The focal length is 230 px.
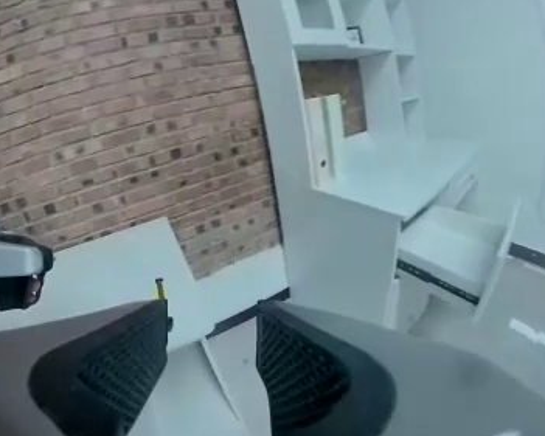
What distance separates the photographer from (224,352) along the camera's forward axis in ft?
3.779

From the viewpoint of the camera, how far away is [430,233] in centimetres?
71.8

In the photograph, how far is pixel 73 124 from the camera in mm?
587

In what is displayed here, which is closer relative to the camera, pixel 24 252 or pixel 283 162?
pixel 24 252

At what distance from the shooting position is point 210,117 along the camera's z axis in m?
0.874

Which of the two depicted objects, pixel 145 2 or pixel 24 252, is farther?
pixel 145 2

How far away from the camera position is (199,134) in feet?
2.857

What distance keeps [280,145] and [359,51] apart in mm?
603

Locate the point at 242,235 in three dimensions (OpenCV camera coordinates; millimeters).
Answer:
(-142, 85, 1148)

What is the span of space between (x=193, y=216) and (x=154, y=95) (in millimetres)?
526

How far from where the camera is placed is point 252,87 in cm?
93.6

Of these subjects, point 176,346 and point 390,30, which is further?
point 390,30

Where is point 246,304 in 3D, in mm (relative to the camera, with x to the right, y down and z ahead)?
(-134, 483, 1270)

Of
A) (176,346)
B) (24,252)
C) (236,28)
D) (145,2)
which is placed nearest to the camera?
(24,252)

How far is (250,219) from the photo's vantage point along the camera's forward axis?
3.754 ft

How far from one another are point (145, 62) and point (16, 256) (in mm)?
847

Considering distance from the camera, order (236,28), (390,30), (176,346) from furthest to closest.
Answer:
(390,30) > (236,28) > (176,346)

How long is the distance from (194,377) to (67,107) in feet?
3.453

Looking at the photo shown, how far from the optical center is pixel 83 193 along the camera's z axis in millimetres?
680

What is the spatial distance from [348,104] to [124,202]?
4.149 feet

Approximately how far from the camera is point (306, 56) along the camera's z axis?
0.898 m

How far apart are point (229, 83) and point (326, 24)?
1.495ft

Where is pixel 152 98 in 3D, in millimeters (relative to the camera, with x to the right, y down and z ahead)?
(-433, -446, 721)
